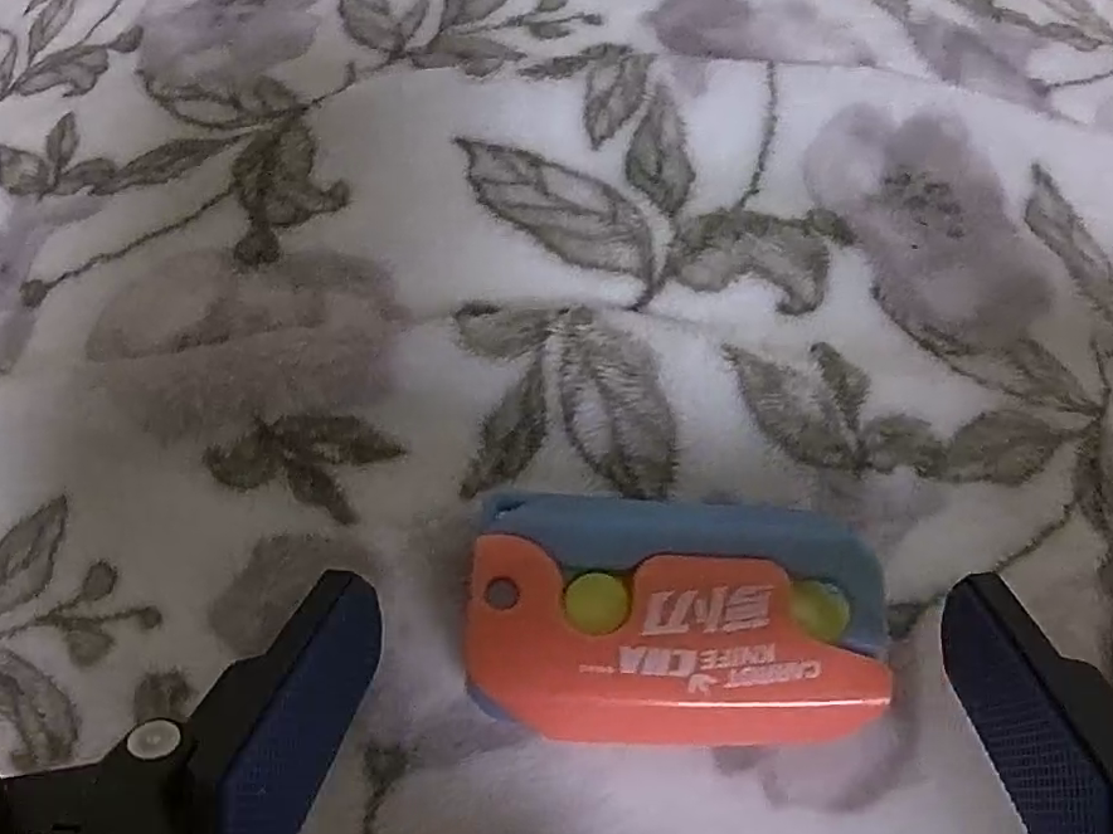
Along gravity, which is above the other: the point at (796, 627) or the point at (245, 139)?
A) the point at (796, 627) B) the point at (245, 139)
A) the point at (796, 627)
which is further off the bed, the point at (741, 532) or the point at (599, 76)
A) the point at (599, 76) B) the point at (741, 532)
B) the point at (741, 532)
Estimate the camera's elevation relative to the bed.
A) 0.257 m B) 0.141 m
B) 0.141 m
